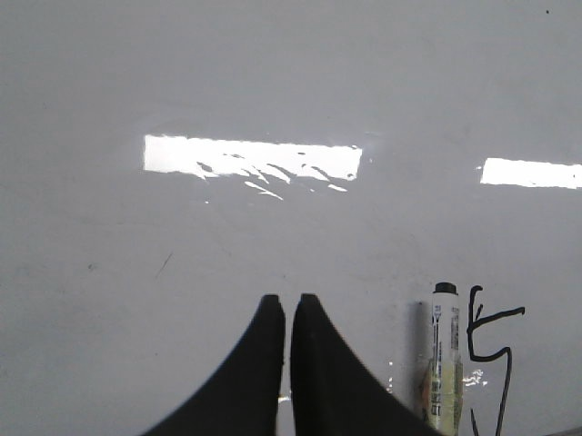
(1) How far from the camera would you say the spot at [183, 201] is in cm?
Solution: About 27.6 cm
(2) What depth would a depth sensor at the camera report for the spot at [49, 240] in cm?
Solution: About 24.3 cm
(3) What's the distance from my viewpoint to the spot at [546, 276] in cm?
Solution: About 36.5 cm
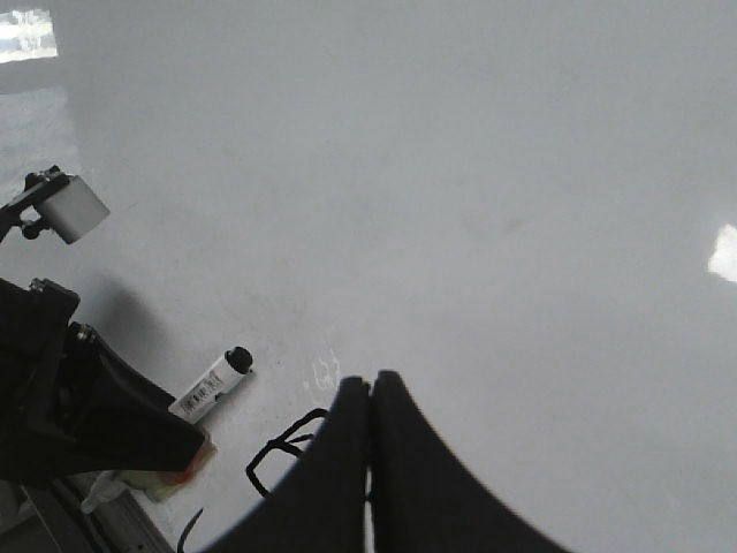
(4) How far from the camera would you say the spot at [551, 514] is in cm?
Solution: About 23.1 cm
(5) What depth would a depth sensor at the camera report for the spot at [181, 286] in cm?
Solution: About 36.5 cm
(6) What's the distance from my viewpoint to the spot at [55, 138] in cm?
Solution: About 48.1 cm
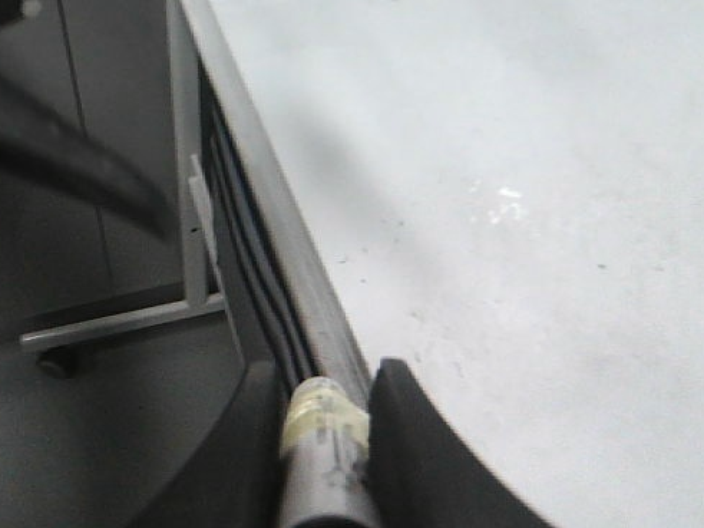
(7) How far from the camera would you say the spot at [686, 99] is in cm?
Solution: About 24.1 cm
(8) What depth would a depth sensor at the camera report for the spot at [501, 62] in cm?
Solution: About 29.7 cm
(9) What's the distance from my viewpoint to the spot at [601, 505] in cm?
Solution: About 22.0 cm
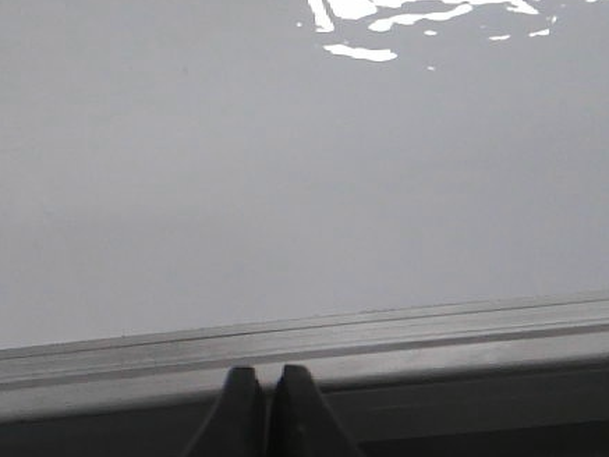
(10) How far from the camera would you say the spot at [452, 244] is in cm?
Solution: About 20.8 cm
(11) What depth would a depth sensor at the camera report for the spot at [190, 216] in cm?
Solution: About 20.9 cm
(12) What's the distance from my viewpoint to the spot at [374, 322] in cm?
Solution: About 19.6 cm
